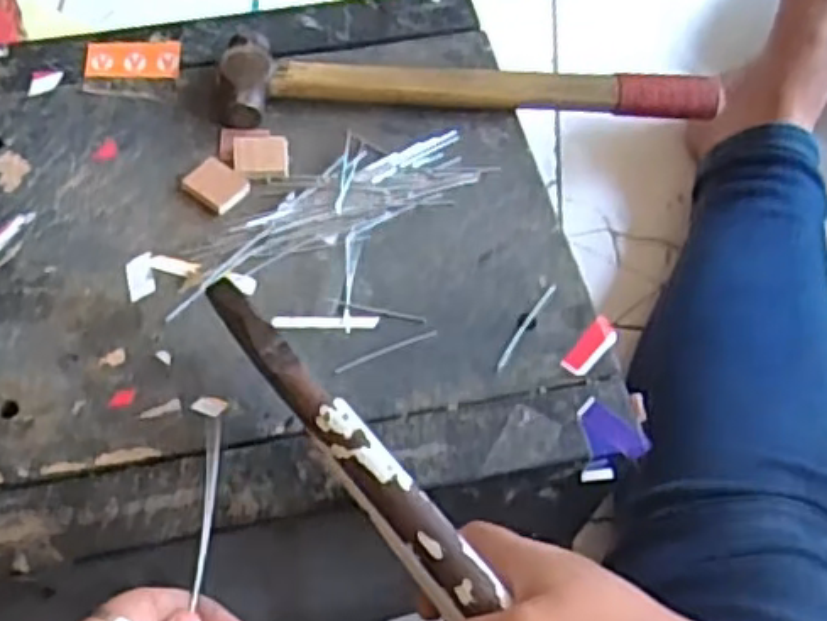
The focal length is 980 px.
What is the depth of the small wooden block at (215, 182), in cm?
44.4
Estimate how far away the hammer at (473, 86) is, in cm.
47.2
